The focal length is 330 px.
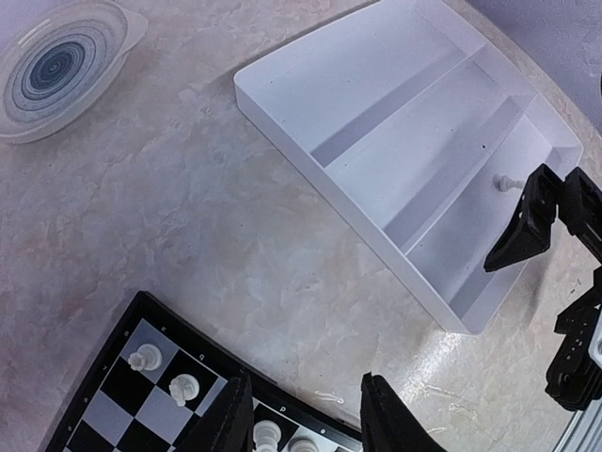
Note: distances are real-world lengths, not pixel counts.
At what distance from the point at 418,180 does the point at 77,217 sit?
0.285 metres

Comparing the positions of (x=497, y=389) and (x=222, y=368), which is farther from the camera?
(x=497, y=389)

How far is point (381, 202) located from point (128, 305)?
20.4cm

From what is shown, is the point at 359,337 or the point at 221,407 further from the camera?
the point at 359,337

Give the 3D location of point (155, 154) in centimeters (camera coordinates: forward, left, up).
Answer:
(24.9, 11.9, 5.8)

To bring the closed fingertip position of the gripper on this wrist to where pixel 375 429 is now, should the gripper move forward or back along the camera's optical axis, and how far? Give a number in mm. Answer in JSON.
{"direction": "back", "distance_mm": 20}

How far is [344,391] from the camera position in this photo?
0.718ft

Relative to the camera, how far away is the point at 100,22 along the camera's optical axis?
26.7 cm

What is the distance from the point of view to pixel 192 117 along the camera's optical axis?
261 millimetres

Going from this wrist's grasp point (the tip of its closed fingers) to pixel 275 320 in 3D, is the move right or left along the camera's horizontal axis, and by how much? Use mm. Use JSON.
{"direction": "left", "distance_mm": 20}

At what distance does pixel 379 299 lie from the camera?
239mm

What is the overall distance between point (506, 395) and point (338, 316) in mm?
175

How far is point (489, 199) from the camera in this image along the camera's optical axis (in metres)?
0.273

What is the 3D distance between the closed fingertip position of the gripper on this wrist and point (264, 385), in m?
0.121

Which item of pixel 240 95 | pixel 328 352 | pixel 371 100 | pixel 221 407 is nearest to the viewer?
pixel 221 407

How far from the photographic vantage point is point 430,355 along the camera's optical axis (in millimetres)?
232

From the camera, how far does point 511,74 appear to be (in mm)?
306

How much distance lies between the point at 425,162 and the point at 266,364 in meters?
0.210

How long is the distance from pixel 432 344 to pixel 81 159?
0.328 m

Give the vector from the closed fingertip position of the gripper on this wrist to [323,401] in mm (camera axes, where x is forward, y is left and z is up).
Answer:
(121, -14, -74)

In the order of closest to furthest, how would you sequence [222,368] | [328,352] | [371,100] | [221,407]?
[221,407] < [222,368] < [328,352] < [371,100]

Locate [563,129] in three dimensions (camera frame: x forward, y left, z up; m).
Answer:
(0.286, -0.299, 0.111)

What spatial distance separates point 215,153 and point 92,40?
0.669 feet

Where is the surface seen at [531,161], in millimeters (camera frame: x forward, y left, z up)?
(293, -246, 70)

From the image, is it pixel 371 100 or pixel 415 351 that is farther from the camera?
pixel 371 100

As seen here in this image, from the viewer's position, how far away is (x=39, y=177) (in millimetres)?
231

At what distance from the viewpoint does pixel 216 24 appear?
0.292 m
